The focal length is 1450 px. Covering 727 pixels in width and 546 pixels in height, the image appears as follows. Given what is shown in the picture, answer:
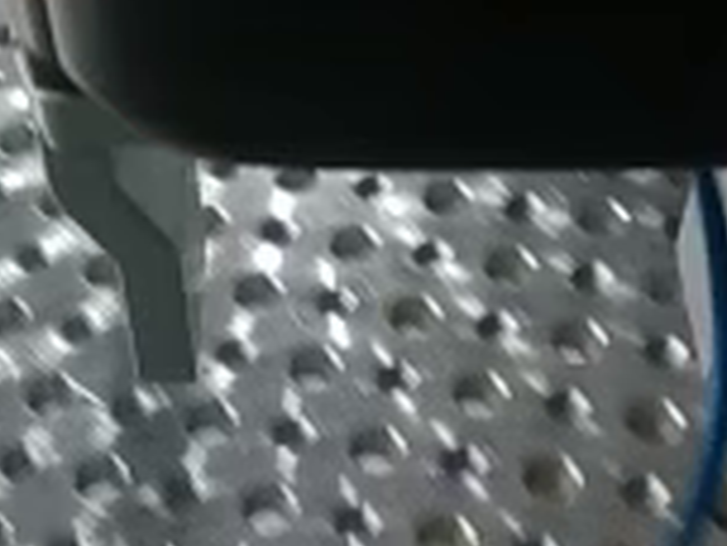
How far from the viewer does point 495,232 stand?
0.856 feet

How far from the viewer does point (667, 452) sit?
9.05 inches

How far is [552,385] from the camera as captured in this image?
23.9 centimetres

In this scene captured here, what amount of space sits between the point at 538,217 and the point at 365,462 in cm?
5.9

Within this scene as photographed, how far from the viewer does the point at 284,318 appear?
0.822ft

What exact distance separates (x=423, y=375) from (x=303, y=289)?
0.092 ft

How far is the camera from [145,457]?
234mm

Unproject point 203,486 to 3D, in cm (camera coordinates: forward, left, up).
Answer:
(23.0, 2.6, -3.4)

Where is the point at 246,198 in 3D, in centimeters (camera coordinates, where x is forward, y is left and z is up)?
(26.9, 2.2, 1.4)

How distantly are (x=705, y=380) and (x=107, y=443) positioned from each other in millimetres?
98

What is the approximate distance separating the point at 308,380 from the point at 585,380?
0.047m

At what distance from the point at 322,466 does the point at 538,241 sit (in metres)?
0.059

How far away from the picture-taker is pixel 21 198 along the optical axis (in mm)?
272

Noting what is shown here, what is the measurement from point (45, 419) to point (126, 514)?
2.4 centimetres

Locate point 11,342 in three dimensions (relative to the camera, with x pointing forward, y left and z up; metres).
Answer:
(0.251, 0.061, -0.012)

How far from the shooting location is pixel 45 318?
0.253m

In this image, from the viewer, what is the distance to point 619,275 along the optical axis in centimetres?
25.3

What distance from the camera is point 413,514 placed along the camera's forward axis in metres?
0.225
